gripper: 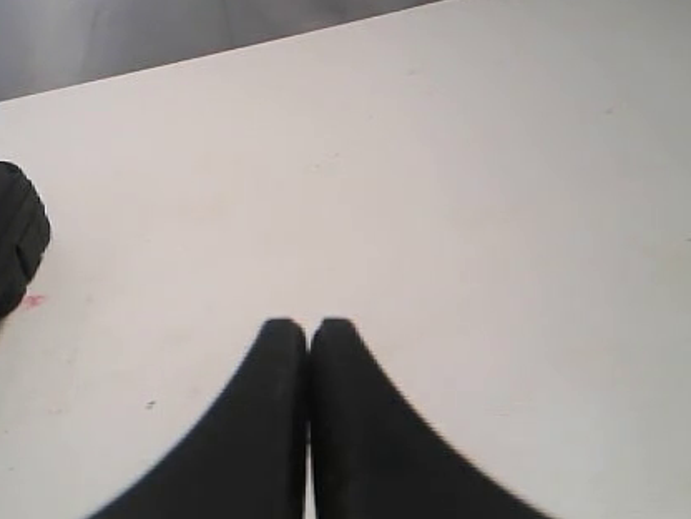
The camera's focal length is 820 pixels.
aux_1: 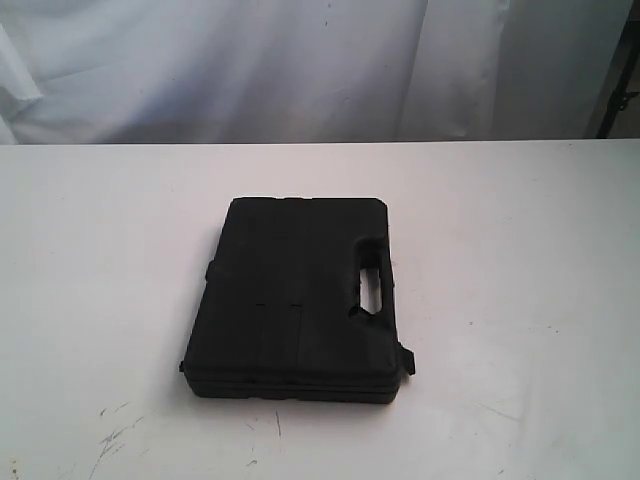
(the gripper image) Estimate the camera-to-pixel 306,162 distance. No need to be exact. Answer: 52 centimetres
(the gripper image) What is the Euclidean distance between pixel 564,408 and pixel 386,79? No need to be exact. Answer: 32 centimetres
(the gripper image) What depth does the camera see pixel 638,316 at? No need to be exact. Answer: 37 centimetres
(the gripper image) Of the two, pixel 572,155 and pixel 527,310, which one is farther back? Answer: pixel 572,155
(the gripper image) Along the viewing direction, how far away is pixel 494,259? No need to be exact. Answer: 41 centimetres
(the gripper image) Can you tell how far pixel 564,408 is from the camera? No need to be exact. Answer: 34 centimetres
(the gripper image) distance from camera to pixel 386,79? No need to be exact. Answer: 59 centimetres
